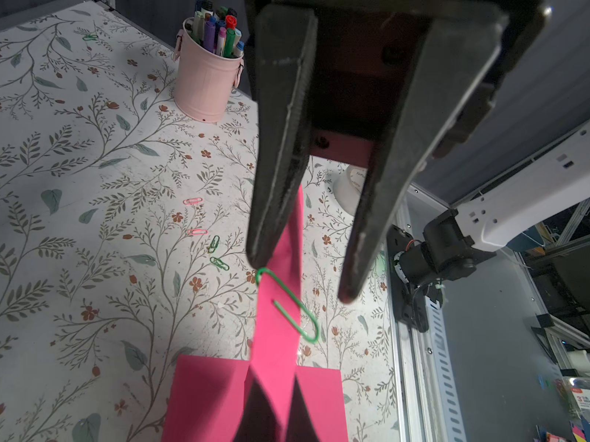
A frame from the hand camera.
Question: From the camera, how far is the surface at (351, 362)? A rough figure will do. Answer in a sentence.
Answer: That's 356 millimetres.

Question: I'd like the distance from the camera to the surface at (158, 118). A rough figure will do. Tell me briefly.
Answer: Approximately 389 millimetres.

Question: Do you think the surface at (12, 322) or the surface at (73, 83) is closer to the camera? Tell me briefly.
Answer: The surface at (12, 322), I think.

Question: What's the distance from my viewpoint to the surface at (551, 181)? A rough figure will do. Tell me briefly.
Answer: Close to 323 millimetres.

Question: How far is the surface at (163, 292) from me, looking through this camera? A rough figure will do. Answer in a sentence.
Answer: It's roughly 273 millimetres from the lens.

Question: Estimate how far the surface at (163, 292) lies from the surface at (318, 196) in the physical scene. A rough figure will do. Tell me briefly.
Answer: About 322 millimetres apart.

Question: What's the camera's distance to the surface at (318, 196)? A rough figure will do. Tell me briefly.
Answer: 497 millimetres.

